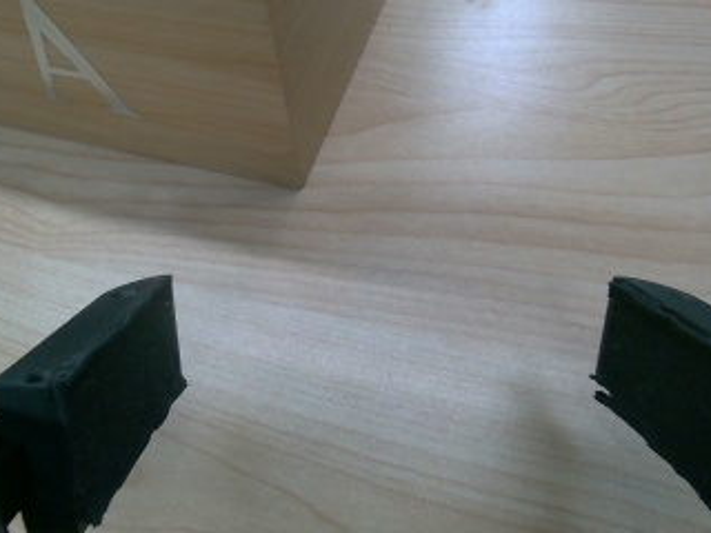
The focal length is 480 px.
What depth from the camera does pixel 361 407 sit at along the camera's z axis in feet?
0.38

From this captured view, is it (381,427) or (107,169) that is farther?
(107,169)

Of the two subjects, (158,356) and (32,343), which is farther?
(32,343)

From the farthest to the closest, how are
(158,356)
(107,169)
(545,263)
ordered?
(107,169)
(545,263)
(158,356)

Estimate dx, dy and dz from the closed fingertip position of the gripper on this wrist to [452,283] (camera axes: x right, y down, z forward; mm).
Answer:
(19, -2, 18)

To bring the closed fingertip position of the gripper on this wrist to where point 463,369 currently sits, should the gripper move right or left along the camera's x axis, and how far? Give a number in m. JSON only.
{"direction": "right", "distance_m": 0.019}

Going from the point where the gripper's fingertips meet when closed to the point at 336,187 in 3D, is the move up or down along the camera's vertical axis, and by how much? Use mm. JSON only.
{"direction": "up", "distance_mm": 31}

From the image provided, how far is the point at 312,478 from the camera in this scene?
4.19 inches

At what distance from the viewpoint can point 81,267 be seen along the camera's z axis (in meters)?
0.14

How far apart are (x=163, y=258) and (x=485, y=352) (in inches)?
3.60

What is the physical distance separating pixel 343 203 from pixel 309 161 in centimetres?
1.7

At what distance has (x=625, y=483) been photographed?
0.10 m

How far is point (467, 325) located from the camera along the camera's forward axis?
0.12 meters

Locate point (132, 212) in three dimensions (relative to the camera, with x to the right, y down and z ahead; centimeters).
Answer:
(-6.8, -1.7, 14.5)

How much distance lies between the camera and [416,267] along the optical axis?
0.13 metres

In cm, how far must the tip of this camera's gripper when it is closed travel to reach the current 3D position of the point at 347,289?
2.0

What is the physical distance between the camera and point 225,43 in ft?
0.36

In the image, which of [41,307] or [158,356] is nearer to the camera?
[158,356]

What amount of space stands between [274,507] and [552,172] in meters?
0.12

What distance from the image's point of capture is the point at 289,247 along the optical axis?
0.449ft

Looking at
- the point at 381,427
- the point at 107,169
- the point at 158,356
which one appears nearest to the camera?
the point at 158,356

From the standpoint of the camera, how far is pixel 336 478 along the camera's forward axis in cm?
10.6

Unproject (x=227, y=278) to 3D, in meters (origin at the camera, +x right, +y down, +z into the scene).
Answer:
(-0.035, 0.003, 0.132)

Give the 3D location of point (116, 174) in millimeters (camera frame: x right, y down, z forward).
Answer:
(-76, -30, 153)

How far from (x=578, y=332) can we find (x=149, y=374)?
10.0cm

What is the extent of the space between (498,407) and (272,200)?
0.09 meters

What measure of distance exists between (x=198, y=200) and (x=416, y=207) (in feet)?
0.22
